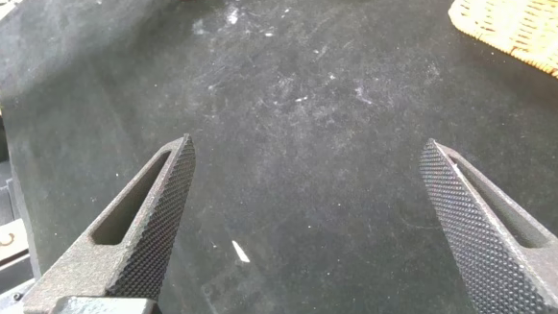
Query: Where along the depth axis is the spot at pixel (113, 154), counting from the camera? Report lengths in centimetres. Just the number.
Result: 35.6
Query: Need depth of the spot at pixel (328, 97) from the camera. Report lengths in centimetres. Just the number.
Result: 29.0
Query: Estimate the camera's range to the spot at pixel (213, 165). Report lengths in centimetres. Just the number.
Result: 30.3
Query: Distance from camera: which is greater, the spot at pixel (334, 257) or the spot at pixel (104, 161)?
Result: spot at pixel (104, 161)
